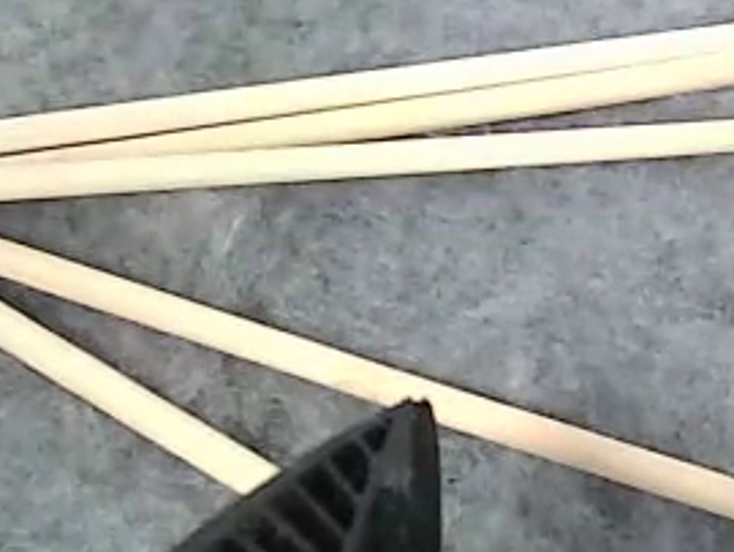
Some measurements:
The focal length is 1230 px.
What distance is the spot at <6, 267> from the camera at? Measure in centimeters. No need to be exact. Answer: 19 cm
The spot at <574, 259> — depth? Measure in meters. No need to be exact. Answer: 0.19 m
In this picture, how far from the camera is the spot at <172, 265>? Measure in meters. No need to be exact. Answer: 0.19 m
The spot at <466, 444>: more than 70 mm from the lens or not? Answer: Yes
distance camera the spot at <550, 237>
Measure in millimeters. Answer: 188 mm
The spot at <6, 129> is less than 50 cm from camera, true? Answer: Yes
